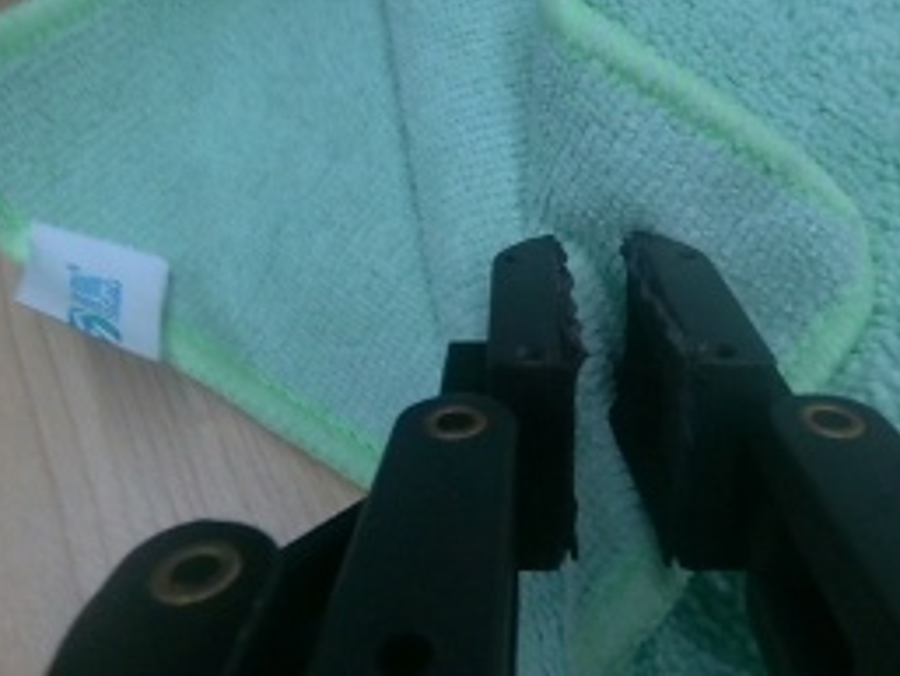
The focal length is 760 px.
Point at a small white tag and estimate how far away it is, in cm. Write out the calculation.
Pixel: (92, 281)
Edge pixels: (83, 331), (109, 243)
Size in pixels = √((109 − 83)² + (331 − 243)²) = 92 px
True size ≈ 1.5 cm
Distance from the camera = focal length × true size / size in pixels = 760 × 1.5 / 92 = 12.4 cm
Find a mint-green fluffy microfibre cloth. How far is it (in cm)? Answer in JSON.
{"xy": [421, 57], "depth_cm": 13.0}
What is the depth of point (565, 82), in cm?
11.2
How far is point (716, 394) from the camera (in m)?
0.072
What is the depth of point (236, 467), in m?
0.123
